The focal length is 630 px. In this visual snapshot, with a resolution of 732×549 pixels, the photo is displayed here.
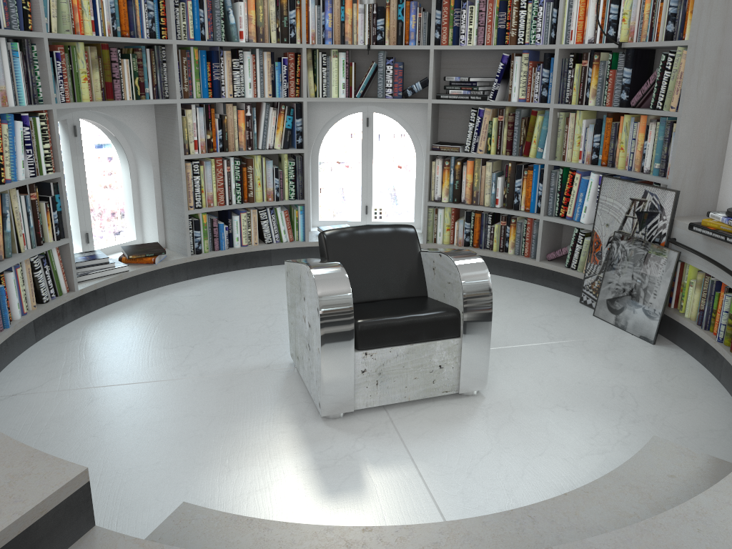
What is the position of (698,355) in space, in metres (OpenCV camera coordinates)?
(1.79, 0.54, 3.41)

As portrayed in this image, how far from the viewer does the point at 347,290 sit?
2686 millimetres

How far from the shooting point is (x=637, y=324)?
12.2 ft

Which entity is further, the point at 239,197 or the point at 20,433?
the point at 239,197

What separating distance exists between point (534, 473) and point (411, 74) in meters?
3.40

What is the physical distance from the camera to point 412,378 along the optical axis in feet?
9.42

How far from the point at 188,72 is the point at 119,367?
2.15 metres

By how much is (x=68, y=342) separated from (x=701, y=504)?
3170mm

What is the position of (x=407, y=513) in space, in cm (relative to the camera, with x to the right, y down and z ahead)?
(14, 90, 221)

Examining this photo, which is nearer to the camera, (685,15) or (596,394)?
(596,394)

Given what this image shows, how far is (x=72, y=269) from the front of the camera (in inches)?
150

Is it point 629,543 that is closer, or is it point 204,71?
point 629,543

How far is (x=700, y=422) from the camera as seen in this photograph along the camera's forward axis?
2.81 metres

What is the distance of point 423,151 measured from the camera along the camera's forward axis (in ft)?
16.9

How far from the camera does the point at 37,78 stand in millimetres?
3503

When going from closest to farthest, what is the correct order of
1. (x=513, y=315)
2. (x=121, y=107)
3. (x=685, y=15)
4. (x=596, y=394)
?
(x=596, y=394) → (x=685, y=15) → (x=513, y=315) → (x=121, y=107)

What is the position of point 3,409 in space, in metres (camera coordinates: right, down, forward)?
(-1.63, 0.69, 2.85)

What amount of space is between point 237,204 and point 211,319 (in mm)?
1149

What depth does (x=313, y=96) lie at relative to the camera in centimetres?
477

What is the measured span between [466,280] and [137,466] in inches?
61.7

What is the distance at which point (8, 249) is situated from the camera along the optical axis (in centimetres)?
334

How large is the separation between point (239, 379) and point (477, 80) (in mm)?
2779

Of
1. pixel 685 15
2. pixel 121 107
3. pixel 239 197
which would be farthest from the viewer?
pixel 239 197
